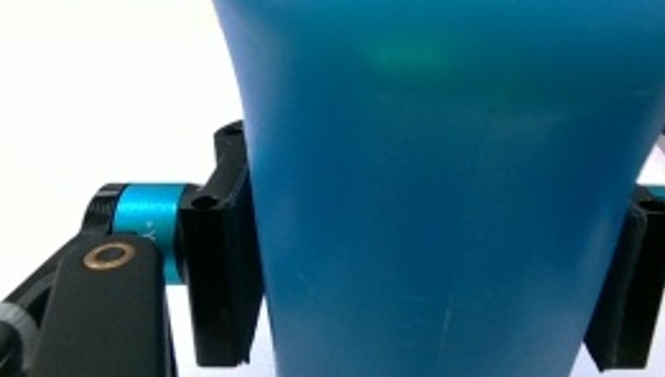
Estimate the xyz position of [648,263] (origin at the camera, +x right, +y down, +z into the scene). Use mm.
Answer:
(47, 11, 80)

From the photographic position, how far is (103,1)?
449 mm

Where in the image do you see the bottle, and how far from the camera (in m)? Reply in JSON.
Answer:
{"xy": [477, 159], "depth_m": 0.057}

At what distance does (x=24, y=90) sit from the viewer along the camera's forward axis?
0.324 m

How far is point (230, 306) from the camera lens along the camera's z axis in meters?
0.088

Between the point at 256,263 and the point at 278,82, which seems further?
the point at 256,263

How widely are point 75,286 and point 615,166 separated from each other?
6.4cm

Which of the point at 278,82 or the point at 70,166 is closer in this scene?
the point at 278,82

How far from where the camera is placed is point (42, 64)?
1.135 feet

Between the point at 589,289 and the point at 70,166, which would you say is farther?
the point at 70,166

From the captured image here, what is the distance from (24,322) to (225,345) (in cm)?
3.0

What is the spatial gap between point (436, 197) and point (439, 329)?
0.072 ft

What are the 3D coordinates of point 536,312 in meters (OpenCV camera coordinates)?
(0.027, 0.016, 0.074)

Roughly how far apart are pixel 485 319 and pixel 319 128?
34 millimetres

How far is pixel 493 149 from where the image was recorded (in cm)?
5.6

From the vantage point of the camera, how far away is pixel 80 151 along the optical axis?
280 millimetres

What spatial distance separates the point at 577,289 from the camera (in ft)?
0.247

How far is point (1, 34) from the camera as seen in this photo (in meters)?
0.379
